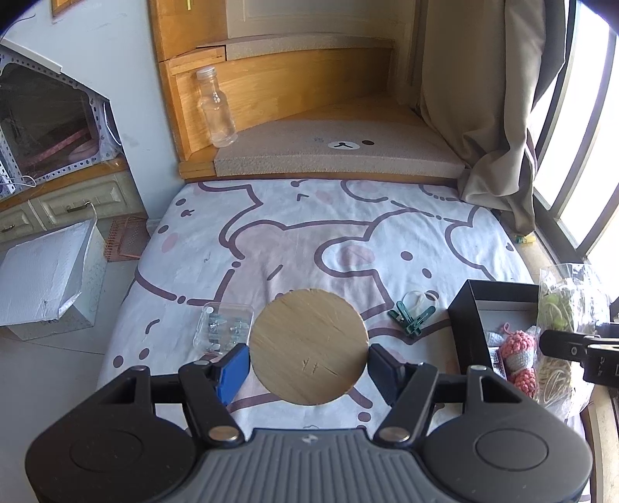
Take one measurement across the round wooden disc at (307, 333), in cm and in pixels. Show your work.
Physical span ≈ 6.2 cm
Endpoints: (301, 290), (317, 404)
Apparent span = √((317 - 301)² + (404 - 290)²) = 115 px
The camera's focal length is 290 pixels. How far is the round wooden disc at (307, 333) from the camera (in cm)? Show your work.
Depth = focal length × physical span / apparent span = 290 × 6.2 / 115 = 15.6 cm
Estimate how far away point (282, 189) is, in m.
0.56
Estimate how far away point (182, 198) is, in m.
0.56
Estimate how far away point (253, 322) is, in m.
0.37
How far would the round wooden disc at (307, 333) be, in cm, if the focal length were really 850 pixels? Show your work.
Depth = focal length × physical span / apparent span = 850 × 6.2 / 115 = 45.8 cm
